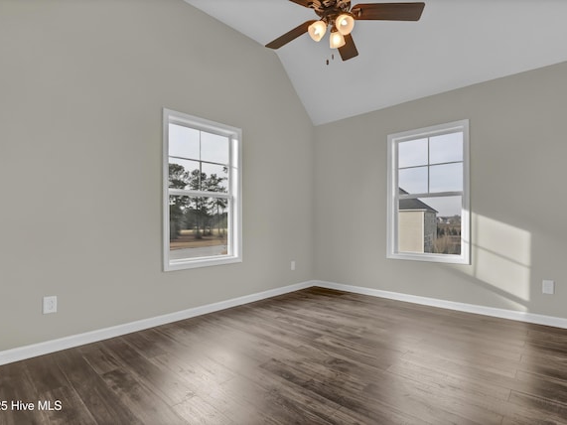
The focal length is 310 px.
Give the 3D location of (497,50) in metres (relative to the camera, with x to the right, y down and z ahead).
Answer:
(2.23, -1.68, 3.18)

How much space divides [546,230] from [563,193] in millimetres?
404

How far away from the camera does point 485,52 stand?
10.6 feet

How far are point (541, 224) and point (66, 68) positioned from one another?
4742 mm

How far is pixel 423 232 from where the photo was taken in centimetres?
406

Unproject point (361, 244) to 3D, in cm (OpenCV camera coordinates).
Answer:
(116, 48, 455)

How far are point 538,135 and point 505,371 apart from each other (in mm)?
2435

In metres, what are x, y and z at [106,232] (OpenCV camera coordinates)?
(-1.63, 0.19, 2.89)

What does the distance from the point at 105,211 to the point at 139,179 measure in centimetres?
44

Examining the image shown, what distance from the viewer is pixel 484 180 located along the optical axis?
11.5 feet

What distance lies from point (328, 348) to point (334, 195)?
2711mm

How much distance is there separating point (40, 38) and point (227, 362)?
2986 mm

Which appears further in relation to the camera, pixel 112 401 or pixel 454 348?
pixel 454 348

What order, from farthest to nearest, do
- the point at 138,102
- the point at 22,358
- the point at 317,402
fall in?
the point at 138,102, the point at 22,358, the point at 317,402

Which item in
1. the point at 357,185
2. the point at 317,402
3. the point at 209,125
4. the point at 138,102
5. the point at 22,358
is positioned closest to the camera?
the point at 317,402

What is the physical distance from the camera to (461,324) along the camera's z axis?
317 cm

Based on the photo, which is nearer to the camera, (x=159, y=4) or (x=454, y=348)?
(x=454, y=348)

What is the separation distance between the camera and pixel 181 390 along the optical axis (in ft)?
6.45

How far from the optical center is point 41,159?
100 inches

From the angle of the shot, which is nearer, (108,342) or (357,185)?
(108,342)

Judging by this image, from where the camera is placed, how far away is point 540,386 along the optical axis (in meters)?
1.96

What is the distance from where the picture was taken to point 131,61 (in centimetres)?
307

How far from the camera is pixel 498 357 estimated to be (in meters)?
2.39
